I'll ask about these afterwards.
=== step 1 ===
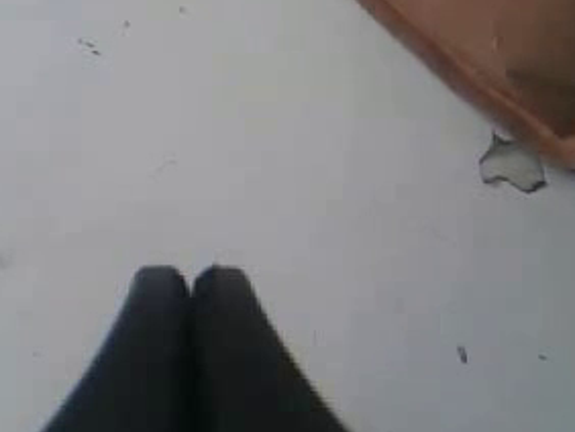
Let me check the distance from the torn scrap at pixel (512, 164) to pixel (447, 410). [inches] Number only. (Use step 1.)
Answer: 3.4
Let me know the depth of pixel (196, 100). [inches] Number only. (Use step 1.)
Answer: 12.4
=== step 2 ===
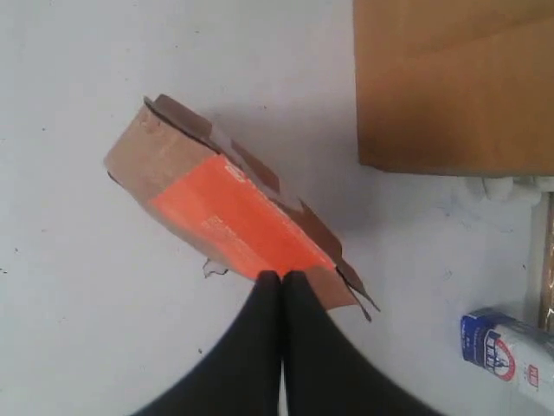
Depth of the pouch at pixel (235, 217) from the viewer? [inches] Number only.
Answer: 7.3
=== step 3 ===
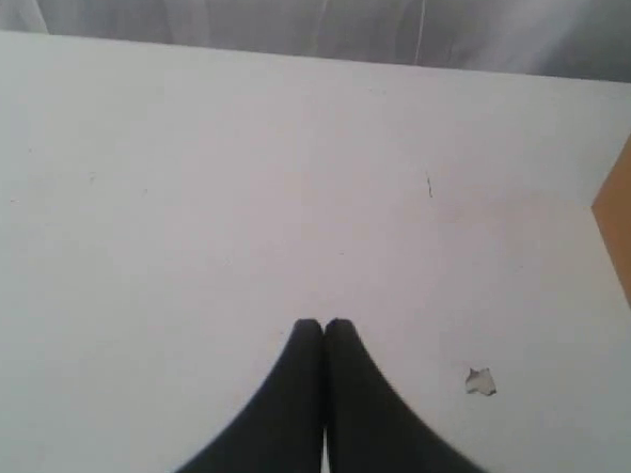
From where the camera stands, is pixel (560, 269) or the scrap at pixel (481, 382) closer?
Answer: scrap at pixel (481, 382)
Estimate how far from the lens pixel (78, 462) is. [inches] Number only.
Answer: 12.4
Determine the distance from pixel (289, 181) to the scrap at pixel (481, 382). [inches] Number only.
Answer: 10.1
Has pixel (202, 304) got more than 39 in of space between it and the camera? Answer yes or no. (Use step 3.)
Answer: No.
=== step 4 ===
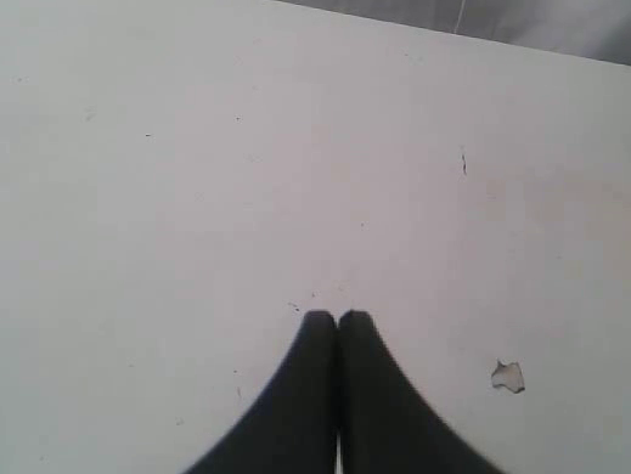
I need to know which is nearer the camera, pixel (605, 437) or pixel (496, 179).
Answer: pixel (605, 437)
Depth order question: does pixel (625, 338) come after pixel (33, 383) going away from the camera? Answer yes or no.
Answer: Yes.
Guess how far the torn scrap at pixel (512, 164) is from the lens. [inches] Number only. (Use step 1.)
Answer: 12.9
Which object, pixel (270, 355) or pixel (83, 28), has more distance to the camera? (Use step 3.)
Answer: pixel (83, 28)
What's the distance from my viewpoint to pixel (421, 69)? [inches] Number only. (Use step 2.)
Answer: 11.1
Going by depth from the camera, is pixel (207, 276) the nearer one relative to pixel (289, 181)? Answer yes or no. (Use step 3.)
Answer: Yes.
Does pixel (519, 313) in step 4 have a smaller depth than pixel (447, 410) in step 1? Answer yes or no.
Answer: No.
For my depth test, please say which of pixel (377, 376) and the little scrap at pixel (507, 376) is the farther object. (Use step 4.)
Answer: little scrap at pixel (507, 376)
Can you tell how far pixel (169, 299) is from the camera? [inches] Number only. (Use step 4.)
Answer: 14.9
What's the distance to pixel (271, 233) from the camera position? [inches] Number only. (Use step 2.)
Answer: 7.1
